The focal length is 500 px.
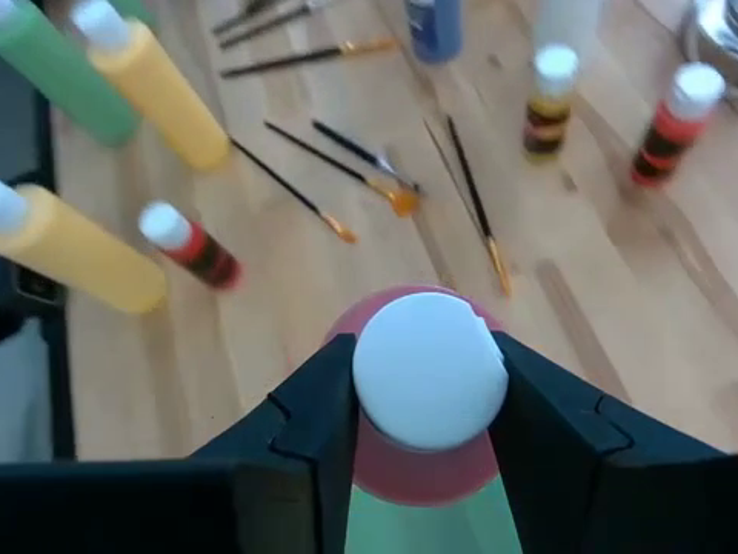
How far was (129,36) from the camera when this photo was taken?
14.17 inches

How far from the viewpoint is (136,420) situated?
0.402 meters

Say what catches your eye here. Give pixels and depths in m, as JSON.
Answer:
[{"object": "white cap", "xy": [429, 370], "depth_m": 0.089}]

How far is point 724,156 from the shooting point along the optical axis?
1.245ft

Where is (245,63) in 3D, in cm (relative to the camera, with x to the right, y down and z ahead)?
(-12.9, -22.3, 52.4)

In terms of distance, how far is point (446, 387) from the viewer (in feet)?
0.288

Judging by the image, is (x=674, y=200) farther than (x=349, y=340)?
Yes

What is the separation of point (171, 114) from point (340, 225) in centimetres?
16.4

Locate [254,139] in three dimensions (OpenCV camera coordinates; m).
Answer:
(-0.110, -0.133, 0.485)

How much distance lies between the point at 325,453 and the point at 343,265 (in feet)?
1.149

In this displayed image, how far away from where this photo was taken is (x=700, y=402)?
1.060 feet

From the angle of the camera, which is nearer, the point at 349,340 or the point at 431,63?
the point at 349,340

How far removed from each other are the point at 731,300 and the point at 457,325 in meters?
0.345

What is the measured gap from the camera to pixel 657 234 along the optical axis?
369mm

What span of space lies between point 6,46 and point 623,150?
50.4 cm

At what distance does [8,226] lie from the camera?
0.310 m

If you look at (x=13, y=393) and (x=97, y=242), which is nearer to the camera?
(x=97, y=242)

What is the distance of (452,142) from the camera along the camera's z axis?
0.437 meters
